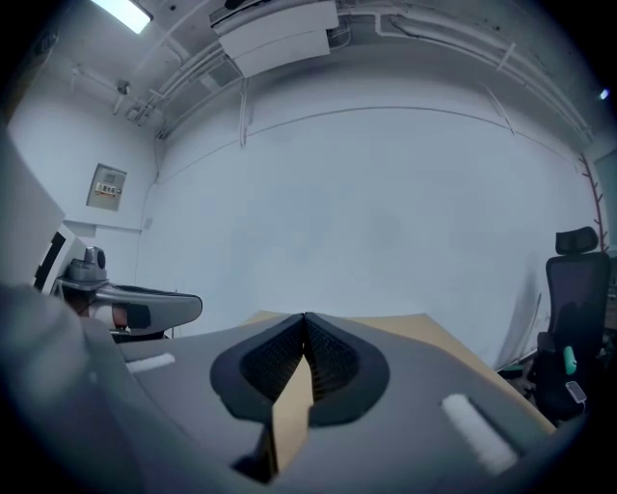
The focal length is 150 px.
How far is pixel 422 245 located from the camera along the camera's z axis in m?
0.636

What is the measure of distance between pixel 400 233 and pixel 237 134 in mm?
1463

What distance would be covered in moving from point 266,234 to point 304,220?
253 mm

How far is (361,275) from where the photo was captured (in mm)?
716

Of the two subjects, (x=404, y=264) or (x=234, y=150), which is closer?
(x=404, y=264)

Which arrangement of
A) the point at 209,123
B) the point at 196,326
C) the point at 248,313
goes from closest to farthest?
the point at 248,313 → the point at 196,326 → the point at 209,123

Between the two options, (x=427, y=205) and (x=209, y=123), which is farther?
(x=209, y=123)

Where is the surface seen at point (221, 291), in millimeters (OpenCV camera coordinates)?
(-604, 356, 958)

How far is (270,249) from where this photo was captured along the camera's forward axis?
87.1 cm

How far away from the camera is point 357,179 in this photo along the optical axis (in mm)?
763

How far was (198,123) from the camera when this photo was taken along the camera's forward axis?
1262 mm

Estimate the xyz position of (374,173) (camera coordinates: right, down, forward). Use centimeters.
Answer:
(40.2, -39.9, 73.8)

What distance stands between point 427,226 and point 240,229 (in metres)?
1.128

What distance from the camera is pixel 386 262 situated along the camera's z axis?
68.5cm

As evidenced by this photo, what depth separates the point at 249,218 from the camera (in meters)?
0.931

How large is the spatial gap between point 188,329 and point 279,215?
137.6cm

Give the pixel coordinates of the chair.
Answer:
[576,290]

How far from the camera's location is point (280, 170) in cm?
90.0
